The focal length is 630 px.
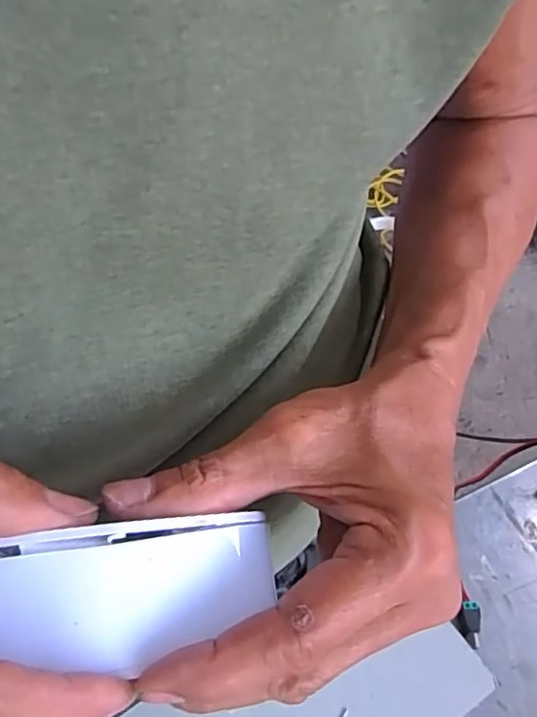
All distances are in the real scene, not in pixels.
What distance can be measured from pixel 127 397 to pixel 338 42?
0.137m

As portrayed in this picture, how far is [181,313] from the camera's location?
0.243 meters

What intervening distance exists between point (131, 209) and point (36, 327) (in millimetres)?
49

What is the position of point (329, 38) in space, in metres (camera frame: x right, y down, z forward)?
(0.019, -0.090, 0.198)

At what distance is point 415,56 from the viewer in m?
0.220

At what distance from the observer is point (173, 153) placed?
195 mm

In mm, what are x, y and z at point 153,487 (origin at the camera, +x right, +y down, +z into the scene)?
(-37, 42, 201)

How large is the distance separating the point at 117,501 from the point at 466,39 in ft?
0.614

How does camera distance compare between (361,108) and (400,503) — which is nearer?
(400,503)

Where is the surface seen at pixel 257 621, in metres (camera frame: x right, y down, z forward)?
(-0.003, 0.076, 0.171)

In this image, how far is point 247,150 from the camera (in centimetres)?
20.7

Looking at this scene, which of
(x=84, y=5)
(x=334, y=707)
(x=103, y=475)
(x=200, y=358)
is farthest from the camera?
(x=334, y=707)

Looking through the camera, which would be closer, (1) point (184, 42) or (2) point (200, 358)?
(1) point (184, 42)

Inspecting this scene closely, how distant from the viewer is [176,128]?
0.624 feet

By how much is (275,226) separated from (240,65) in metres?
0.054

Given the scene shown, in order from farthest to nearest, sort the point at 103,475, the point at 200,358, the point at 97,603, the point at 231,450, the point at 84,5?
1. the point at 200,358
2. the point at 103,475
3. the point at 231,450
4. the point at 97,603
5. the point at 84,5

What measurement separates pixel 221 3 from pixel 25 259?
0.086m

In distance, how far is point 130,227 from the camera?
0.208 m

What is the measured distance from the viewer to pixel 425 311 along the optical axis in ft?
0.889

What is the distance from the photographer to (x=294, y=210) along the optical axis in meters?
0.229

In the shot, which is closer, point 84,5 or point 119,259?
point 84,5

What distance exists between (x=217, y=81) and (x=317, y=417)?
0.327ft

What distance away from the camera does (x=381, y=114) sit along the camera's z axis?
0.732 ft
